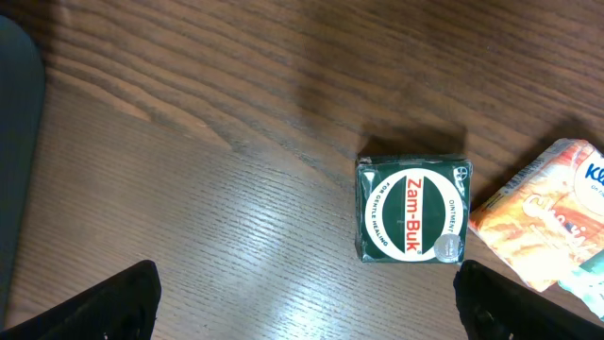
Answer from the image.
the Zam-Buk box seen at (413, 208) lateral offset relative to the gripper - 2.5in to the right.
the Zam-Buk box seen at (413, 208) forward distance from tips along the tool axis - 3.0in.
